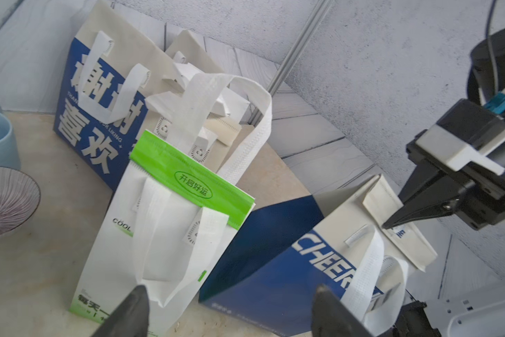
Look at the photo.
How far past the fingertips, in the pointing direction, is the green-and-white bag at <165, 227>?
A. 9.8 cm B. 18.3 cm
A.
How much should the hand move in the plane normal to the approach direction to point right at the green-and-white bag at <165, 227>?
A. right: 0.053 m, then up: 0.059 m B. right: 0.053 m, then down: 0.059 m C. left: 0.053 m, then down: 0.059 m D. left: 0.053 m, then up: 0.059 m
C.
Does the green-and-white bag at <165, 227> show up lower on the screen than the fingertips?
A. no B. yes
A.
